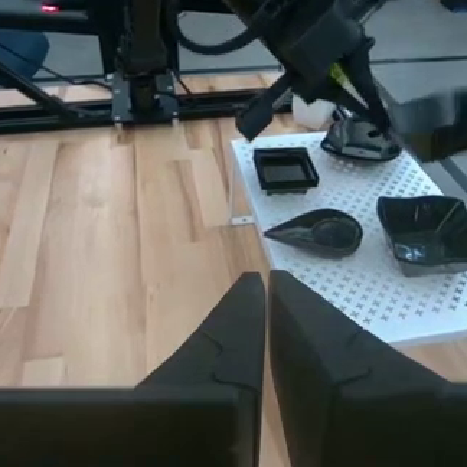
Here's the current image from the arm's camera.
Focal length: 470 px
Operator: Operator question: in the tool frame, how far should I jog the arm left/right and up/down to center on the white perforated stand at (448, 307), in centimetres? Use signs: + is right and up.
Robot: 18.6, -16.7
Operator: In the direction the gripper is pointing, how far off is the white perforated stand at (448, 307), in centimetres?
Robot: 25.4
